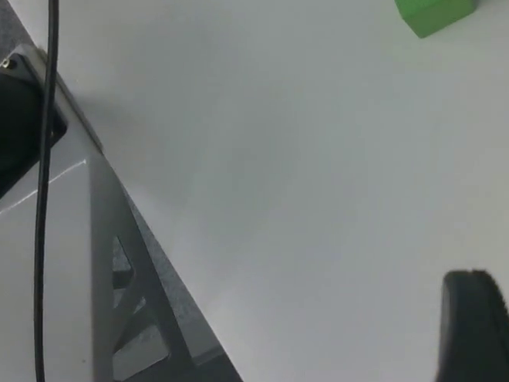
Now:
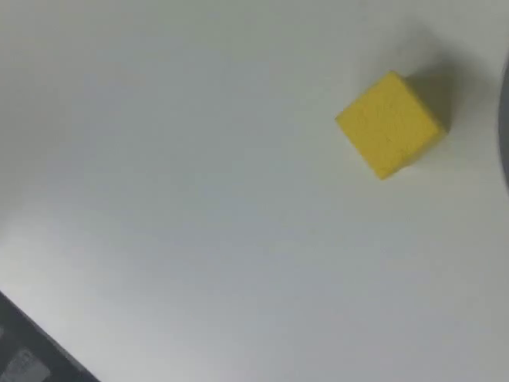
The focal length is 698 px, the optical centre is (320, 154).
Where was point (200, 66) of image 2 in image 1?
[414, 116]
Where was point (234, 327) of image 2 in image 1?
[383, 368]
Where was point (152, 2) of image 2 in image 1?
[383, 48]
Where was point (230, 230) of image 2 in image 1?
[402, 275]
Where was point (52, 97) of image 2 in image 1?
[268, 109]
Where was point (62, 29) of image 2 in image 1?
[294, 52]
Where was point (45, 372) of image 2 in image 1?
[165, 351]
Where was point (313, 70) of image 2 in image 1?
out of view
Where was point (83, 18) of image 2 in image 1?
[316, 47]
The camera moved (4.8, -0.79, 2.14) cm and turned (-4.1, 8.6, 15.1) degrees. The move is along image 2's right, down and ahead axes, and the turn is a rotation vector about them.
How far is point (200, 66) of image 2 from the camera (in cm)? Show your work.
Match in image 1: (414, 116)
Lens distortion: small
Corrected for the turn = (414, 116) rotated by (4.1, -8.6, -15.1) degrees = (290, 57)
Parallax in x = 290 - 200 = 90 px
Pixels from centre = 290 - 320 = -30 px
Depth = (focal length * move right - pixels from centre * move ahead) / parallax = (698 * 4.8 - (-30) * 2.14) / 90 = (3350.4 - (-64.2)) / 90 = 3414.6 / 90 = 37.9 cm
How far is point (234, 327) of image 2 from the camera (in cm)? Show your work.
Match in image 1: (383, 368)
Lens distortion: small
Corrected for the turn = (383, 368) rotated by (4.1, -8.6, -15.1) degrees = (325, 304)
Parallax in x = 325 - 234 = 91 px
Pixels from centre = 325 - 320 = 5 px
Depth = (focal length * move right - pixels from centre * move ahead) / parallax = (698 * 4.8 - 5 * 2.14) / 91 = (3350.4 - 10.7) / 91 = 3339.7 / 91 = 36.7 cm
